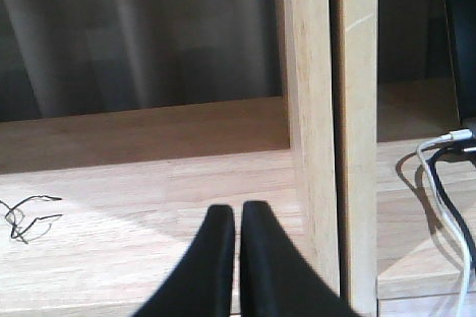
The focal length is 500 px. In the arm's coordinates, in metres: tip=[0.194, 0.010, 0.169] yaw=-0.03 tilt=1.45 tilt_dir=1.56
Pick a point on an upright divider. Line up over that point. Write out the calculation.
Upright divider: pixel (307, 73)
Spot straight below the gripper: below the picture
Offset right in the picture: about 0.034 m
Offset up in the picture: about 0.141 m
Picture right, in the arm's axes = (cos(yaw), sin(yaw)) = (cos(-0.03), sin(-0.03)) = (1.000, -0.030)
Picture up, in the arm's axes = (-sin(yaw), cos(yaw)) = (0.030, 1.000)
Move = offset right * picture right + offset up * picture up = 0.034 * (1.000, -0.030) + 0.141 * (0.030, 1.000) = (0.038, 0.140) m
Goal = tip + move = (0.194, 0.010) + (0.038, 0.140) = (0.232, 0.150) m
Distance to move = sqrt(0.038^2 + 0.140^2) = 0.145 m
Already lined up (within 0.02 m)? 0.145 >= 0.02, so no
